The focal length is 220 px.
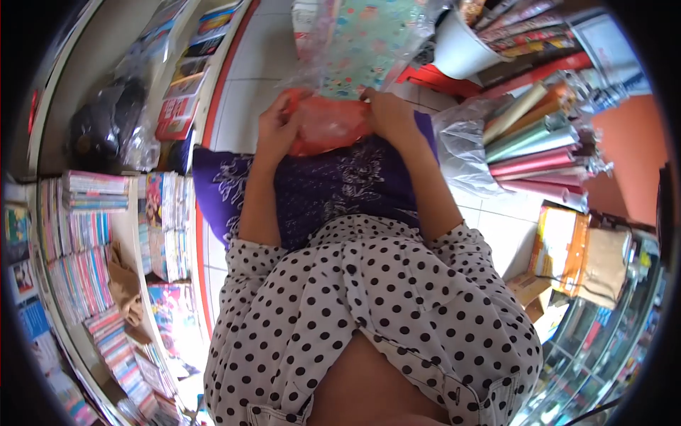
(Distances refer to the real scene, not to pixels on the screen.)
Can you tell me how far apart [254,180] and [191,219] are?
0.484m

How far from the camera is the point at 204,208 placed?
1.146 feet

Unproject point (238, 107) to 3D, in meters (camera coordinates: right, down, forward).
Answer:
(-0.390, -0.422, 0.696)

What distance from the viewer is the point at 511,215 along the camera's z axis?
2.889ft

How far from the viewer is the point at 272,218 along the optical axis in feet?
1.200

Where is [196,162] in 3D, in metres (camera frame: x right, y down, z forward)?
(-0.260, -0.099, 0.327)

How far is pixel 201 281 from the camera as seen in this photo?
72.9 centimetres

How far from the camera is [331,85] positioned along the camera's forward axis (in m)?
0.687

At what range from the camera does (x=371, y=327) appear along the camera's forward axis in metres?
0.195

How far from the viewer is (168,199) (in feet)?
1.687

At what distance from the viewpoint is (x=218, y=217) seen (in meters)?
0.353

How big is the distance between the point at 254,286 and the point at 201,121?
2.032ft

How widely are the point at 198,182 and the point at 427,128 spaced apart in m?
0.472

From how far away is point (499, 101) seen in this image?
0.454m

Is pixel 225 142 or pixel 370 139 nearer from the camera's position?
pixel 370 139

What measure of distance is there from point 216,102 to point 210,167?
55.2 cm

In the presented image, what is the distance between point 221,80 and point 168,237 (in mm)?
606

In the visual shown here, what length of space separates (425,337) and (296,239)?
316 millimetres

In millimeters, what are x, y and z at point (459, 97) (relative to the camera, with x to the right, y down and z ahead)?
(586, -586, 836)
